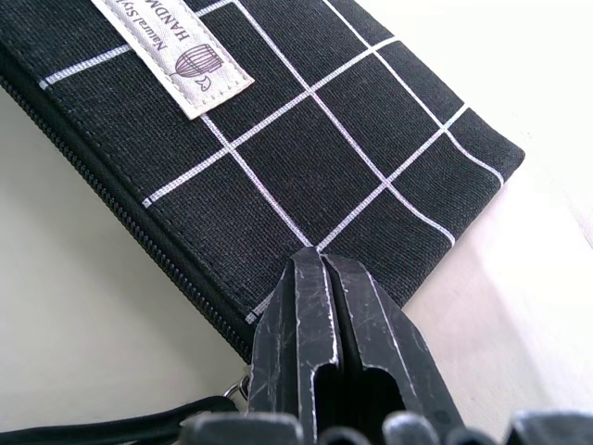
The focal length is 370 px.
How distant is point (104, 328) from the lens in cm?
9.1

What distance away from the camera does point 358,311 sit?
0.067 m

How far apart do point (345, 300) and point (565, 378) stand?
0.329 ft

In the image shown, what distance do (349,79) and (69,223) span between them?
0.098 m

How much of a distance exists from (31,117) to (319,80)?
8.4cm

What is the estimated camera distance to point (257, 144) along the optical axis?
0.108 metres

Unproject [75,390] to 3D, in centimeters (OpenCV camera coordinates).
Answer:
(-5.2, 4.0, 8.6)

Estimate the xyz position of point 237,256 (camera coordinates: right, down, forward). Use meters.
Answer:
(-0.014, 0.009, 0.095)

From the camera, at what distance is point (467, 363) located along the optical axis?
4.47 inches

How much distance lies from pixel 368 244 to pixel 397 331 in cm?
4.8

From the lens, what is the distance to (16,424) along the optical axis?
0.082 metres

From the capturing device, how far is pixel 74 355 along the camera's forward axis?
89mm

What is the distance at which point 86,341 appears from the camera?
9.0 cm

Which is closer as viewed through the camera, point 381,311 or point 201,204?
point 381,311

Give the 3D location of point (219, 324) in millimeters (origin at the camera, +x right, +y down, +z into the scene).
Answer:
(-18, 24, 88)

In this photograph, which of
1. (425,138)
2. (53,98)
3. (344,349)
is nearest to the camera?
(344,349)

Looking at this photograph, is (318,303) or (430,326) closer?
(318,303)

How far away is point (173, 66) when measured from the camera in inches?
4.13

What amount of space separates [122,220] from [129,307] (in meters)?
0.022

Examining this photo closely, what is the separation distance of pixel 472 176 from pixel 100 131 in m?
0.121

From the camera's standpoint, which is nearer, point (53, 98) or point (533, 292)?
point (53, 98)

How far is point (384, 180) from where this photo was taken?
120mm

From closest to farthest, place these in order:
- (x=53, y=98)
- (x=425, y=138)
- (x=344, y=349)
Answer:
(x=344, y=349) < (x=53, y=98) < (x=425, y=138)
